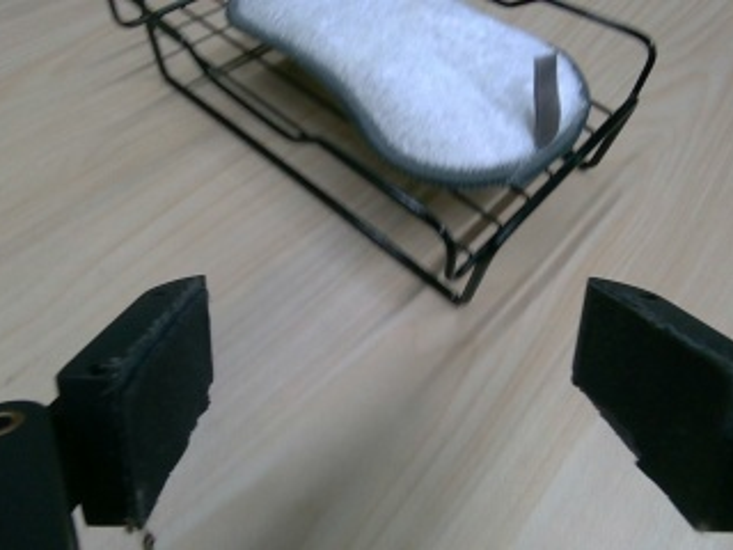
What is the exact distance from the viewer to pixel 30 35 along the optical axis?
0.269 meters

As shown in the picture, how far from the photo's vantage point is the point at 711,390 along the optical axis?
0.227ft

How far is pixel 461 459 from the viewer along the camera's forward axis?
0.166 m

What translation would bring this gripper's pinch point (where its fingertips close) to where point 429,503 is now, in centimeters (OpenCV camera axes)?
(1.4, 6.5, 4.4)

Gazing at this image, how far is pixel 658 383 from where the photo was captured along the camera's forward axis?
78 mm

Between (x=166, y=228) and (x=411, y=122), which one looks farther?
(x=166, y=228)

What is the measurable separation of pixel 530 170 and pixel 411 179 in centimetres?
6.2

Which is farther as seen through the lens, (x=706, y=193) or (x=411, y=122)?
(x=706, y=193)

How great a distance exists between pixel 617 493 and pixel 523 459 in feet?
0.103

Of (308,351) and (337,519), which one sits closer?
(337,519)

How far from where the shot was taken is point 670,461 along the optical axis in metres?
0.077

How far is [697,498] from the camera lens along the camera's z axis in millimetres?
72

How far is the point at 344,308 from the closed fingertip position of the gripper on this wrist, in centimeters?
8.1

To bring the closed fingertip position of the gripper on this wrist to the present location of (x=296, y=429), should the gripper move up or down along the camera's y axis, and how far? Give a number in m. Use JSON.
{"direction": "down", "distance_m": 0.044}

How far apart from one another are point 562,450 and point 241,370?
11.4cm

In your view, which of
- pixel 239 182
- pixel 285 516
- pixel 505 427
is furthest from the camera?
pixel 239 182

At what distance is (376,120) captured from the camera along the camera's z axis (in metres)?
0.184

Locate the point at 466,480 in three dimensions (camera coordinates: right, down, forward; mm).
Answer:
(32, 67, 163)

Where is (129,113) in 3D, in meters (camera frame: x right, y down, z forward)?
(-0.118, -0.080, 0.242)

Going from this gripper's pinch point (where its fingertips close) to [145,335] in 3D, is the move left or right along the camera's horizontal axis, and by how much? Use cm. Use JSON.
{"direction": "left", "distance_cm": 3.9}

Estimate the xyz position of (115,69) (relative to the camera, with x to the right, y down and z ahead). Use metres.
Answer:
(-0.134, -0.109, 0.259)

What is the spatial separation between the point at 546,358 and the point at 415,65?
12.3 centimetres

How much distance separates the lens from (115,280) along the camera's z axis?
190mm

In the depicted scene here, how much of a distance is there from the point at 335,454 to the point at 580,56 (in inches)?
10.72

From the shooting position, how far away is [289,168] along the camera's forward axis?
0.743ft

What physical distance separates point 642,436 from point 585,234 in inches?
6.18

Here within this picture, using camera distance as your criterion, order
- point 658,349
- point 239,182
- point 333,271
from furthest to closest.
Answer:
point 239,182 > point 333,271 > point 658,349
